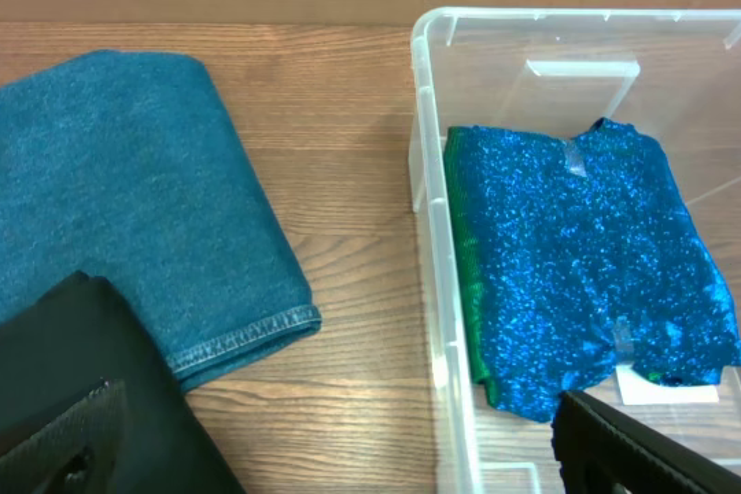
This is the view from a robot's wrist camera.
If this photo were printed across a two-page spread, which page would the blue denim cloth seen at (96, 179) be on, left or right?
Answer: Left.
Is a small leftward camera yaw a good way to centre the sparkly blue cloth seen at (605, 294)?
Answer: No.
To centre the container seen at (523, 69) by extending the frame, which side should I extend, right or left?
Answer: Right.
